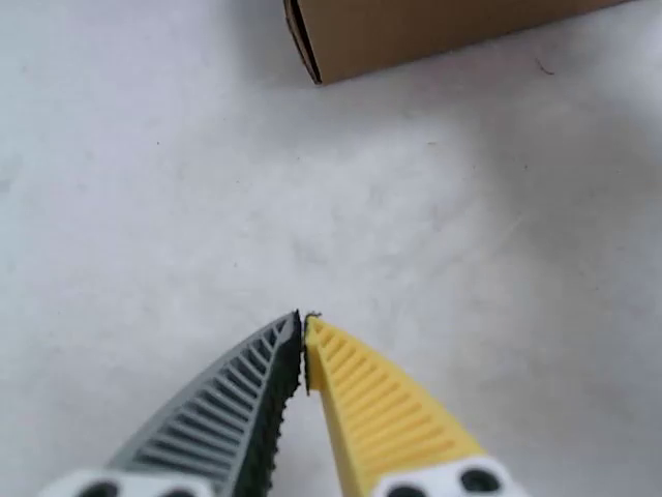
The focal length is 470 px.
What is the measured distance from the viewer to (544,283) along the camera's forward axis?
15.8 cm

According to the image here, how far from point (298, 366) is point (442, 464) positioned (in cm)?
5.6

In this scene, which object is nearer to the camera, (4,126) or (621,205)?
(621,205)

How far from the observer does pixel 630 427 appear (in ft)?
0.45

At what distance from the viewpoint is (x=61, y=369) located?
17.9 cm

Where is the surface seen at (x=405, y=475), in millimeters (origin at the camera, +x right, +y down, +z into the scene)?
(12, 36, 76)

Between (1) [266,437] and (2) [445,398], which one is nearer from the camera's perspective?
(1) [266,437]

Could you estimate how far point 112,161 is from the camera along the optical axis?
8.44 inches

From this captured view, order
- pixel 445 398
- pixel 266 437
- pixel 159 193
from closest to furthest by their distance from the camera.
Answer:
pixel 266 437 → pixel 445 398 → pixel 159 193

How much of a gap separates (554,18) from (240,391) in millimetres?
196

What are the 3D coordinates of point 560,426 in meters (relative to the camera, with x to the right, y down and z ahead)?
(0.069, 0.053, 0.141)

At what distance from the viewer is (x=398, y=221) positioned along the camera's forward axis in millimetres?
177

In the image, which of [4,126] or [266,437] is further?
[4,126]

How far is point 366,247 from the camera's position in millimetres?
175

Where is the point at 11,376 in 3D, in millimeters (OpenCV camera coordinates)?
(-124, 49, 181)

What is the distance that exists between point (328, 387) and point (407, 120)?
0.12 m

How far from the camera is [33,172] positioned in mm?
221

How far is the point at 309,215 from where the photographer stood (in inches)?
7.27

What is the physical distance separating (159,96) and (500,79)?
0.509 ft

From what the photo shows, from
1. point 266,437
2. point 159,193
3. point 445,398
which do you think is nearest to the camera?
point 266,437

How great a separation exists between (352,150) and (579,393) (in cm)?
11.9

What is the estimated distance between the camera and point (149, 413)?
0.17 m
